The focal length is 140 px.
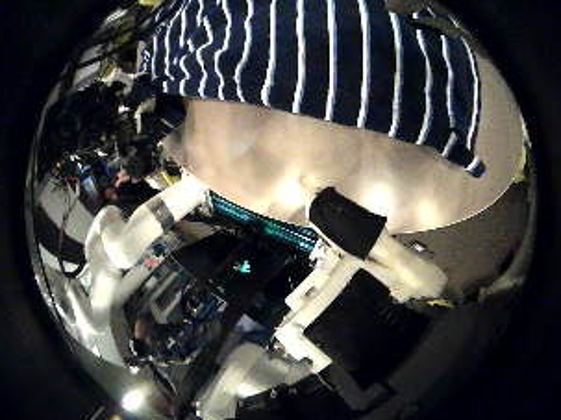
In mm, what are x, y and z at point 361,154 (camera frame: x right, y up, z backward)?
(81, 54, -119)

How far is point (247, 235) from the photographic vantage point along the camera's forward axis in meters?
0.356

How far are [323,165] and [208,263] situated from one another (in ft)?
1.225

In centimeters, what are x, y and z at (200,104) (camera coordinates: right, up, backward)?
(-12.3, 16.1, -16.0)

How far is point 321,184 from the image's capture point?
6.28 inches

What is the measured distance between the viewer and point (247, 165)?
193mm

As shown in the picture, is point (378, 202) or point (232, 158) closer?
point (378, 202)

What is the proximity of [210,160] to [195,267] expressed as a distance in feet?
0.905

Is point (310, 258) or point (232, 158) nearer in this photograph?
point (232, 158)

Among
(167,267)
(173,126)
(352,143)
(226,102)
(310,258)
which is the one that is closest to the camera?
(352,143)

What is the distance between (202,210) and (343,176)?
0.469 meters

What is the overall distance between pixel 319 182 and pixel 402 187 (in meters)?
0.094

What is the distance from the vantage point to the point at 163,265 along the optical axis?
3893 millimetres

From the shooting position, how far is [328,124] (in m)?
0.117

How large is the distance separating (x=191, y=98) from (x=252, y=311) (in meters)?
0.418

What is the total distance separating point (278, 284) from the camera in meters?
0.353

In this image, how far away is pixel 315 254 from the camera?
331 mm

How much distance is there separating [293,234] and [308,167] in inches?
8.41

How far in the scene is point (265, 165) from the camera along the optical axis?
0.179 m

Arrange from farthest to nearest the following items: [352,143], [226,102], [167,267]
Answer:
[167,267]
[226,102]
[352,143]

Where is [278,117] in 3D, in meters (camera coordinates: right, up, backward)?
(-0.002, 0.101, -0.134)

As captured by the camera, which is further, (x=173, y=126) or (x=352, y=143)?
(x=173, y=126)

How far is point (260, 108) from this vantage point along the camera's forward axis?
0.443 feet
